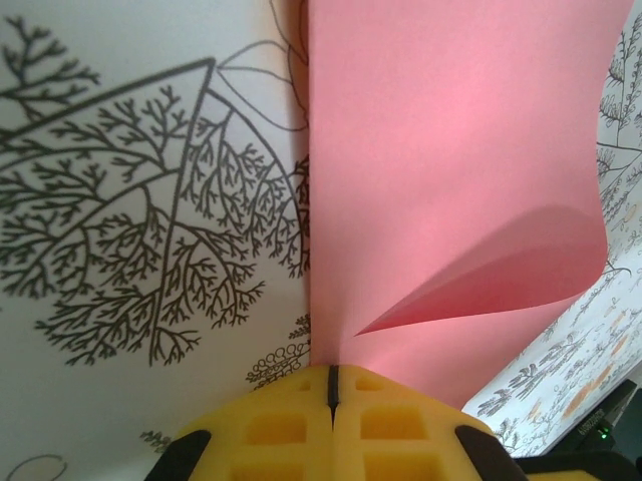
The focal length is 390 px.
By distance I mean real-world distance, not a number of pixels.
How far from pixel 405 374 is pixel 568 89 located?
0.09 meters

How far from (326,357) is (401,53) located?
0.211ft

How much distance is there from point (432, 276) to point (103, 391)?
0.245ft

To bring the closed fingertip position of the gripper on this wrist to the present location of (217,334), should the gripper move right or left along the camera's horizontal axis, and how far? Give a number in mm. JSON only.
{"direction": "left", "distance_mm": 21}

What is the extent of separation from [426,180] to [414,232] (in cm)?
1.2

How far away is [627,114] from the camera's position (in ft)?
0.41

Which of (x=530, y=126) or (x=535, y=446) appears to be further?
(x=535, y=446)

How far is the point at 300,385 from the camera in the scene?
8.0 centimetres

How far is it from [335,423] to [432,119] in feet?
0.19

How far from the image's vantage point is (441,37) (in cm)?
6.8

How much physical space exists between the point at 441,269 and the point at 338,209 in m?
0.04

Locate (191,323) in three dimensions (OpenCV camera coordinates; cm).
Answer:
(-2.2, 1.4, 6.5)

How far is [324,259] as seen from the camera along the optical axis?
75 millimetres

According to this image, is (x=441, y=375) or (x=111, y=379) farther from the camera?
(x=441, y=375)

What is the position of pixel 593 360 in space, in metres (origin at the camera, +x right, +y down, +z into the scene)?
(0.194, 0.086, 0.278)

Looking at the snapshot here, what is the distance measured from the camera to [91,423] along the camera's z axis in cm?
6.3

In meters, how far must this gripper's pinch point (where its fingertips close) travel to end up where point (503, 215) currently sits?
0.06

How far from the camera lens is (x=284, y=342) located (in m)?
0.08

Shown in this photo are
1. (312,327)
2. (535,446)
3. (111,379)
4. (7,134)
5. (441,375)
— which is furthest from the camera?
(535,446)

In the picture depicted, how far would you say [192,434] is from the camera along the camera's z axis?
0.06 metres

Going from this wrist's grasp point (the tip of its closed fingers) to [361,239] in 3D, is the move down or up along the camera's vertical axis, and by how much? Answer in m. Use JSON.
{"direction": "up", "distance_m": 0.035}

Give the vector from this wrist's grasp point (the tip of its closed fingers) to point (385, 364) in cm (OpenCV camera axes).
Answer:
(1.4, -0.2, 0.9)

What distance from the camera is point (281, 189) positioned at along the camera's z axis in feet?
0.21

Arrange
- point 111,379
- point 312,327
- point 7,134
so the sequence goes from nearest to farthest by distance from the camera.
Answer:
point 7,134
point 111,379
point 312,327

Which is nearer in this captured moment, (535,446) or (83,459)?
(83,459)

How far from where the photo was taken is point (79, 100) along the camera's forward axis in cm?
4.3

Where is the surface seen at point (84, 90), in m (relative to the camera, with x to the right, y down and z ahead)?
(-0.027, -0.017, 0.043)
